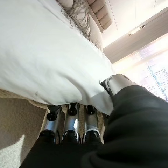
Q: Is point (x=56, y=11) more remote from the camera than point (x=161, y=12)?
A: Nope
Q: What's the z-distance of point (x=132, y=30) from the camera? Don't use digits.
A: Two hundred fifty-five centimetres
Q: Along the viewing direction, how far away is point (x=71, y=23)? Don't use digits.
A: One hundred nine centimetres
